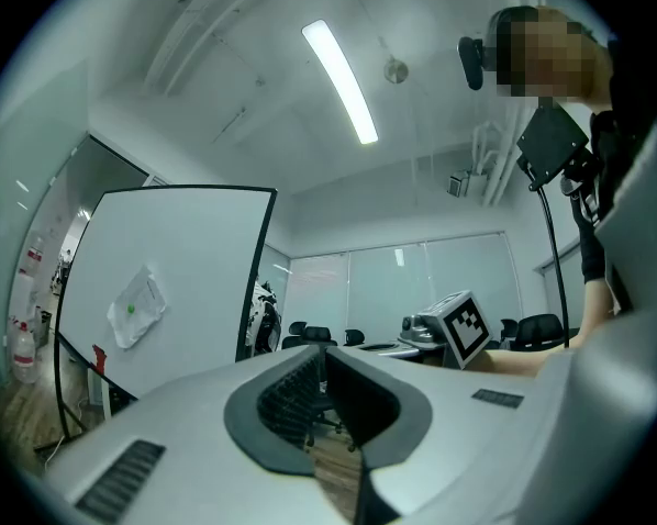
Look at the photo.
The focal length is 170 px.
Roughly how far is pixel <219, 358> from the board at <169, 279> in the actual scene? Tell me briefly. The Euclidean distance from pixel <219, 358> to the board at <169, 279> measures 0.31 metres.
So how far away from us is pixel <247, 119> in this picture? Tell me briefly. The distance from the camera to pixel <247, 119> is 1.67 metres.
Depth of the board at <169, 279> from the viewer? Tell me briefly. From the viewpoint of this photo, the board at <169, 279> is 0.42 metres away.
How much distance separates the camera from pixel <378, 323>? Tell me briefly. Measured from the camera, pixel <378, 323> is 2.08 metres away.
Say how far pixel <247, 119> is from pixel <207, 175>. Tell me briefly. The straight-line distance between pixel <247, 119> and pixel <207, 175> is 0.94 metres.
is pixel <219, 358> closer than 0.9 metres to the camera yes
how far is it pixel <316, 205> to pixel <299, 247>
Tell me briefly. The segment joining pixel <316, 205> and pixel <299, 247> has a length of 0.87 metres.
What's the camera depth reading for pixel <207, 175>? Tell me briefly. Along the camera's viewing axis, pixel <207, 175> is 1.70 metres out.
